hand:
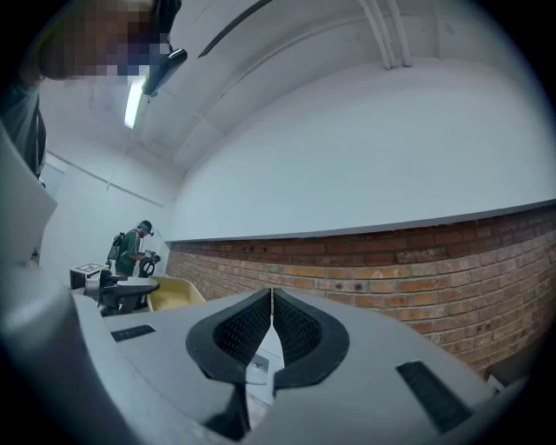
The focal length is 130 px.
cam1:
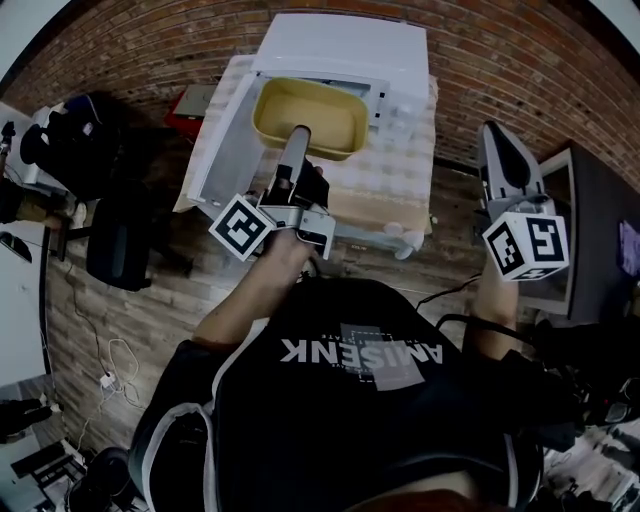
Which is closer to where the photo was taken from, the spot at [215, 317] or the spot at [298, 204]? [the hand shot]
The spot at [215, 317].

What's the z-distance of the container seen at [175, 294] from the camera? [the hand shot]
9.9 inches.

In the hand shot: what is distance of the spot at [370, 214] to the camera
16.9 inches.

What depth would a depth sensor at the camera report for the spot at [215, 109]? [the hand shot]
57.1 inches.

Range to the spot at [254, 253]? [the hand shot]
34.7 inches.

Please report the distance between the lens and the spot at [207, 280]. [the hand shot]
43.8 inches.

